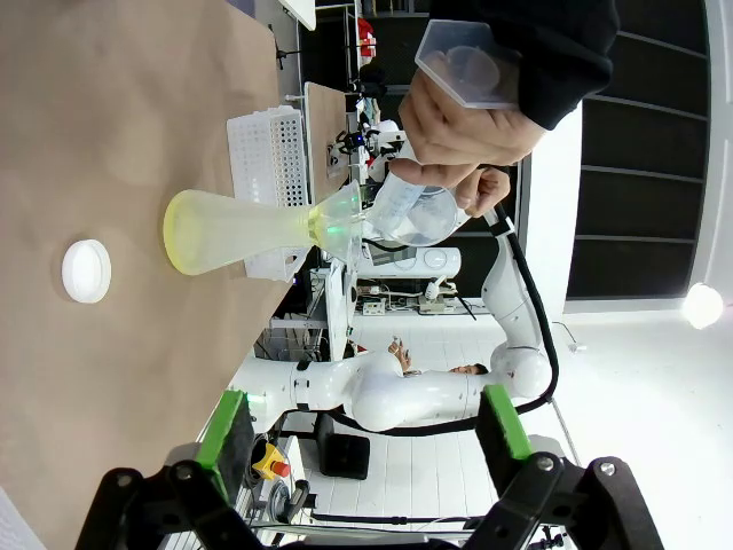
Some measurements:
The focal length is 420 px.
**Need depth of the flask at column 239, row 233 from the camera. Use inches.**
Estimated at 17.1 inches.

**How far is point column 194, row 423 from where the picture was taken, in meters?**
0.482 meters, roughly.

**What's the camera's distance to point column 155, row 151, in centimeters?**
40.1 centimeters.

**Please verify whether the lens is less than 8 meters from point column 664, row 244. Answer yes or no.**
Yes.

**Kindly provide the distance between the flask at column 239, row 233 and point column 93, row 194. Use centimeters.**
It's about 16.8 centimeters.

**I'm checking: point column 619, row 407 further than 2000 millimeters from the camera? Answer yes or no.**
Yes.

